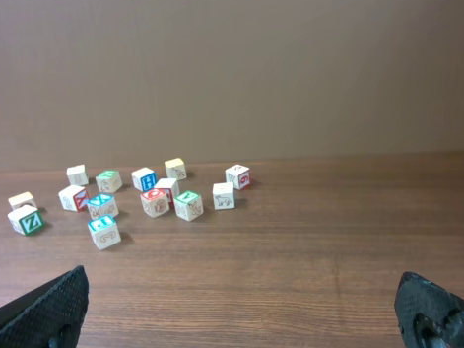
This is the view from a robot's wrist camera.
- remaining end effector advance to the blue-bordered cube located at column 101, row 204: 33 centimetres
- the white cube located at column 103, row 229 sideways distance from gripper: Left by 18 centimetres
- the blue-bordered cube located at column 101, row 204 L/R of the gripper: Left
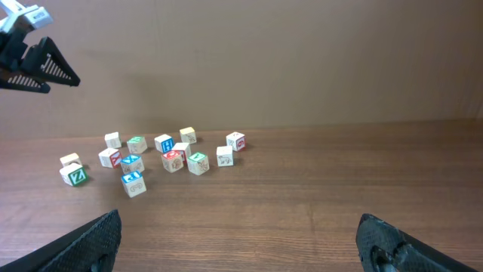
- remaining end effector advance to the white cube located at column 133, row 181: 27 centimetres
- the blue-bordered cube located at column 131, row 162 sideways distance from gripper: Left by 21 centimetres
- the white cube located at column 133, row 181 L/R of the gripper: Left
